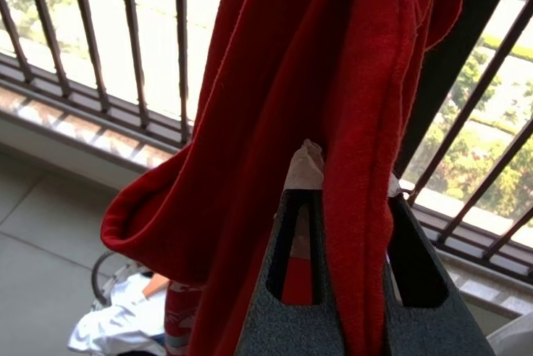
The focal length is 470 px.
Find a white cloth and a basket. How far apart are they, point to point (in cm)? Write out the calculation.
White cloth: at (114, 331), depth ≈ 98.0 cm
Basket: at (102, 291), depth ≈ 104.7 cm
Difference in the image plane ≈ 8.6 cm
Depth difference = 104.7 - 98.0 = 6.7 cm
Straight-line distance = sqrt(difference in the image plane^2 + depth difference^2) = sqrt(8.6^2 + 6.7^2) = 10.9 cm
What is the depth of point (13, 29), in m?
1.291
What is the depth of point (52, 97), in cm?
142.9
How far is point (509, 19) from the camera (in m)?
0.850
